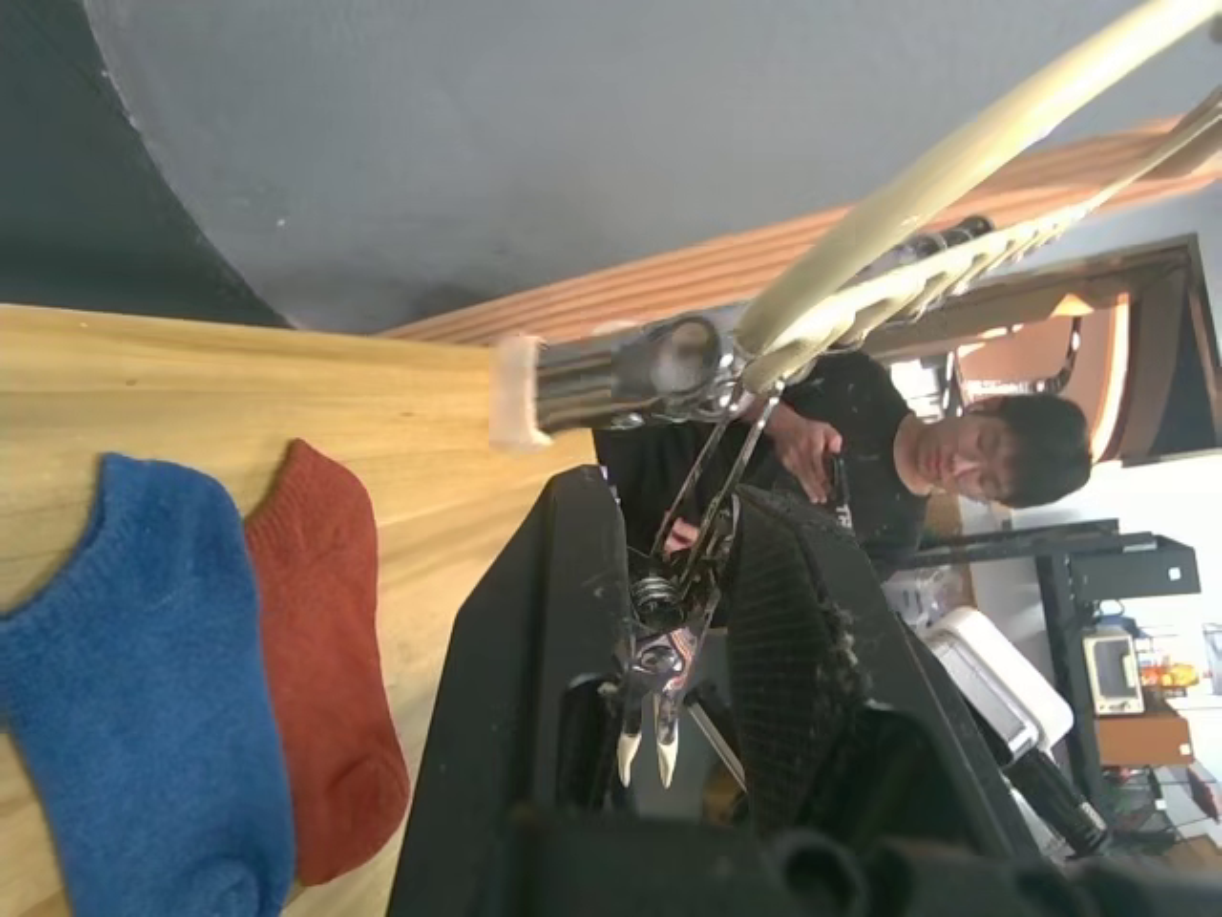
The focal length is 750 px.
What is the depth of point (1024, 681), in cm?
21.6
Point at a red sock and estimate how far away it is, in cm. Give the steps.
Position in the image: (312, 539)
Endpoints: (297, 440), (359, 863)
Apparent size = √((359 − 297)² + (863 − 440)²) = 428 px
True size ≈ 19.4 cm
Depth = focal length × true size ÷ apparent size = 750 × 19.4 ÷ 428 = 34.0 cm
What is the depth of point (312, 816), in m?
0.314
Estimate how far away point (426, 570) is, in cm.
43.0
